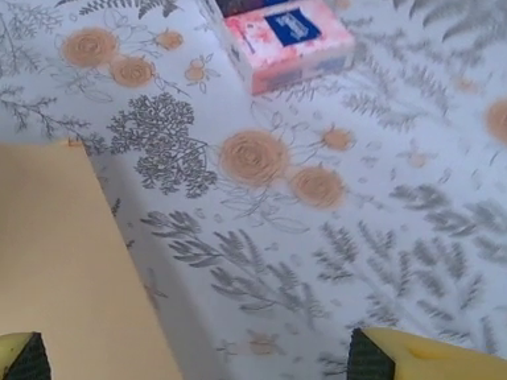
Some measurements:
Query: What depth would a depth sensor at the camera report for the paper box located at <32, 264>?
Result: 7.8 in
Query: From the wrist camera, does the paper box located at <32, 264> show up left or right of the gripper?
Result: left
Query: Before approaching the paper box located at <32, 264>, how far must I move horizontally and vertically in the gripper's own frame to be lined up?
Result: 2.5 in to the left / 1.9 in down
